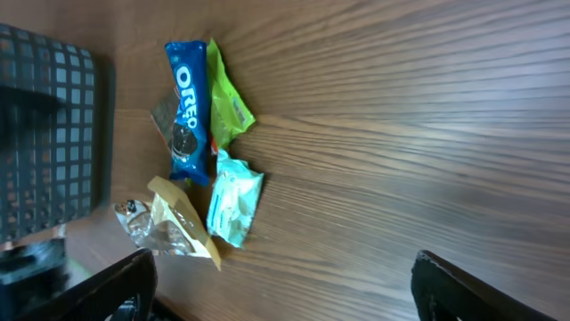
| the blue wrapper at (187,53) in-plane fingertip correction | left: 12.5 centimeters, up: 4.1 centimeters |
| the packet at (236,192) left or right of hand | left |
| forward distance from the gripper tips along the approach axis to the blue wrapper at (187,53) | 32.4 centimeters |
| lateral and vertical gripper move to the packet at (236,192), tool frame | left: 6.1 centimeters, down: 12.3 centimeters |
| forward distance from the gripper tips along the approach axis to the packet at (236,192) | 25.2 centimeters |
